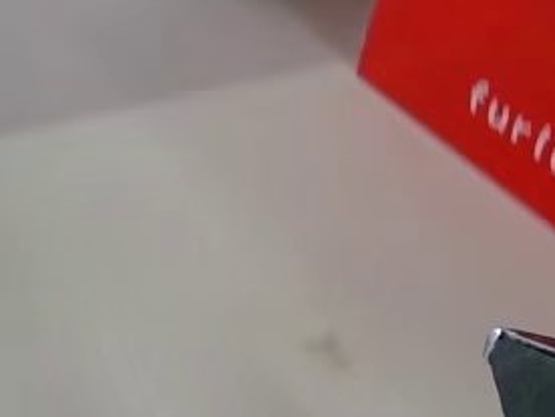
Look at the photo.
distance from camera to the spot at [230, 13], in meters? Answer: 0.302 m
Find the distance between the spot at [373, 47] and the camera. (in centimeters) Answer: 27.7 cm
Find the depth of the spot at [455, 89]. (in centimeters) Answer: 25.5 cm
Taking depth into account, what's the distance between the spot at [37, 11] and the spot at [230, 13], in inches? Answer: 2.8 in
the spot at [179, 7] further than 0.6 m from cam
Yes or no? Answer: no
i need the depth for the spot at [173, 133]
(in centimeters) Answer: 24.2 cm
